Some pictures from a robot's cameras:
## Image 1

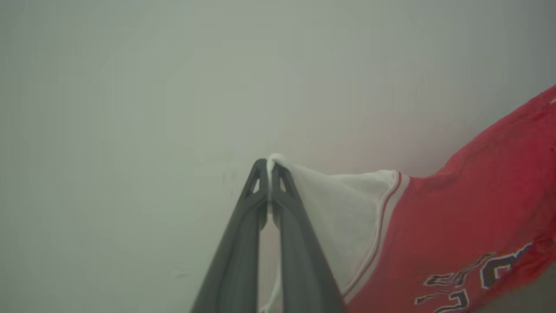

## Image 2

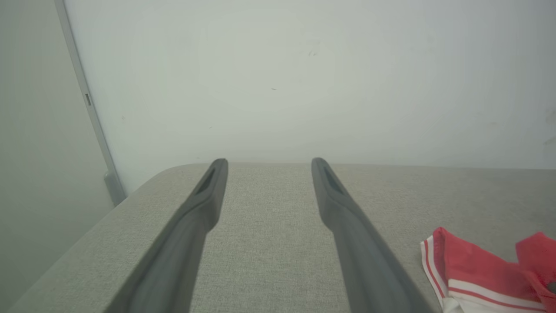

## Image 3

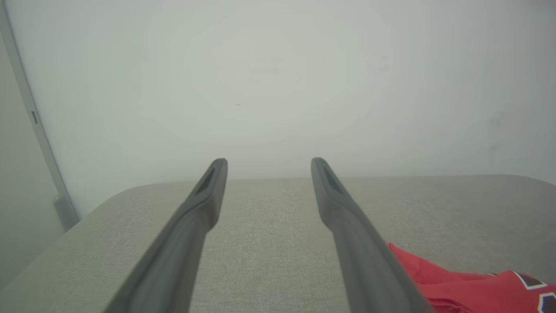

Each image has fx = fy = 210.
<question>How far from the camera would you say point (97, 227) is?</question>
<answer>36.7 centimetres or so.</answer>
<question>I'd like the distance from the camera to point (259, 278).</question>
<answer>Somewhere near 26.2 centimetres.</answer>
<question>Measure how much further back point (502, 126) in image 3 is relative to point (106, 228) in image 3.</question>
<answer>31.1 centimetres, approximately.</answer>
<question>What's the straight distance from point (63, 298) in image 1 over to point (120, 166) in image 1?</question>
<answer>20.9 centimetres or so.</answer>
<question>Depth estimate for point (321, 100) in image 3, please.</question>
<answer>It's roughly 62.0 centimetres from the lens.</answer>
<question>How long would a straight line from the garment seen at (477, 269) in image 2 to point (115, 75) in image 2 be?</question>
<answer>~91.9 centimetres</answer>
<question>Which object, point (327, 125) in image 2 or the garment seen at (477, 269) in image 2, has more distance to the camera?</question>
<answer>Point (327, 125) in image 2 is the farther one.</answer>
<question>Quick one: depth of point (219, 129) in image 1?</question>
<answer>About 26.1 centimetres from the camera.</answer>
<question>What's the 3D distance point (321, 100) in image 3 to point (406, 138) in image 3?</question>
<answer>Best guess: 30.8 centimetres.</answer>
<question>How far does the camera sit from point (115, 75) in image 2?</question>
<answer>It's about 65.1 centimetres away.</answer>
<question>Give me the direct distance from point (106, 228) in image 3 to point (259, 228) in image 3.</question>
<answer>About 27.4 centimetres, straight-line.</answer>
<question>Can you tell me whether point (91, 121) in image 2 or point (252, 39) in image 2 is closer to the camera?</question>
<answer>point (252, 39) in image 2</answer>
